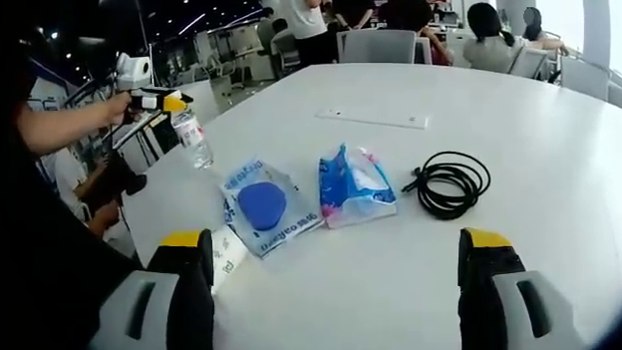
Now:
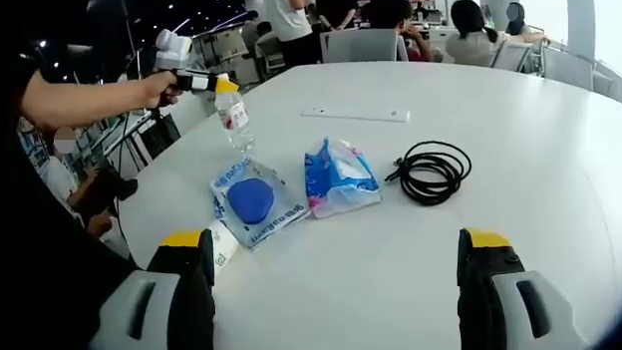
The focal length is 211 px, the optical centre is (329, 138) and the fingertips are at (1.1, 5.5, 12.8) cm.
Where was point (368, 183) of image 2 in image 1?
[385, 195]
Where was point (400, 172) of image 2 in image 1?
[417, 182]
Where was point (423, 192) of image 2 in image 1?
[440, 206]
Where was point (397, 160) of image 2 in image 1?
[415, 169]
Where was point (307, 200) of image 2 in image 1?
[320, 209]
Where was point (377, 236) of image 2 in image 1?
[391, 250]
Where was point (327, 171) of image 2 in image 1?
[343, 178]
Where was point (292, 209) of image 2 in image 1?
[305, 218]
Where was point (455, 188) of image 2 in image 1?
[472, 203]
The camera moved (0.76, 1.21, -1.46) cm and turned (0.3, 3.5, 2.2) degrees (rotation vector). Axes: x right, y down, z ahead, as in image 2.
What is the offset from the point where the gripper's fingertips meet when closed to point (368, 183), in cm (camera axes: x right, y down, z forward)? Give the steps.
In image 1: (385, 195)
Lens distortion: too large to triangulate
Depth ≈ 29.4 cm
Right of the camera ≈ 5.6 cm
Down from the camera ≈ 6.5 cm
From the fingertips = (right, down, depth) − fingertips = (5.6, 6.5, 29.4) − (1.1, 5.5, 12.8) = (4.5, 1.0, 16.6) cm
Between the fingers? no
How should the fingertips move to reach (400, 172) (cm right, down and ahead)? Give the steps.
In image 1: (417, 182)
Lens distortion: small
Without the rotation = (417, 182) rotated by (-0.3, -3.5, -2.2) degrees = (404, 179)
Parallax in y = 179 − 172 = 7 px, too small to triangulate
Depth ≈ 32.8 cm
Right of the camera ≈ 11.6 cm
Down from the camera ≈ 5.5 cm
From the fingertips = (right, down, depth) − fingertips = (11.6, 5.5, 32.8) − (1.1, 5.5, 12.8) = (10.5, 0.0, 20.0) cm
Between the fingers? no
